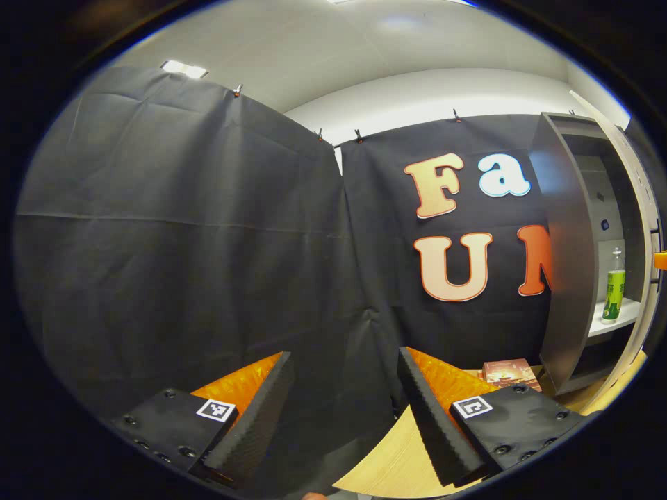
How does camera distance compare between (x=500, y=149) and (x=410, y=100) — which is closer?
(x=500, y=149)

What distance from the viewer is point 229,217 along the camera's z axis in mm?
508

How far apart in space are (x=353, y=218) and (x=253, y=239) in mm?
611

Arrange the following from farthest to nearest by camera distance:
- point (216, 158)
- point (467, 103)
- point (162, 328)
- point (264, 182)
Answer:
point (467, 103) > point (264, 182) > point (216, 158) > point (162, 328)

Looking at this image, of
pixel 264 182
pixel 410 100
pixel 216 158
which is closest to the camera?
pixel 216 158

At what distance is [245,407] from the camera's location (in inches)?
2.76

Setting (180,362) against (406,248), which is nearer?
(180,362)

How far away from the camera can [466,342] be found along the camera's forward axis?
0.78 m

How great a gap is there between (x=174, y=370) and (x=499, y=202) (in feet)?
3.92

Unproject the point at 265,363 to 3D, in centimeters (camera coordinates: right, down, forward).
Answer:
(-4.5, 8.4, 12.3)

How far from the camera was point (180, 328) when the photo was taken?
344mm

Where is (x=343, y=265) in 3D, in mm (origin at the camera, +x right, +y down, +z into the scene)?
(42, 75, 938)

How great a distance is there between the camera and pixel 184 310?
14.27 inches

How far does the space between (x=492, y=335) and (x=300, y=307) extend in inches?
31.99

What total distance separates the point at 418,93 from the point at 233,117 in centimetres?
122.0

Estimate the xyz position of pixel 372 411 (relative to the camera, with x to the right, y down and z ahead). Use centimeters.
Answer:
(19.2, 95.6, 85.3)

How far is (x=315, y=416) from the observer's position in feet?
1.91

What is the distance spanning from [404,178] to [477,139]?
44.4 cm

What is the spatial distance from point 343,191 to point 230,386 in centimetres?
112.1

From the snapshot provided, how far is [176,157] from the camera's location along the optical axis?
1.219ft

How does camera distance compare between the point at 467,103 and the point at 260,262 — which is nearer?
the point at 260,262

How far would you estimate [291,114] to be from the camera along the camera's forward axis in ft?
5.95

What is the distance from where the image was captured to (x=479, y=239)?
2.498 feet
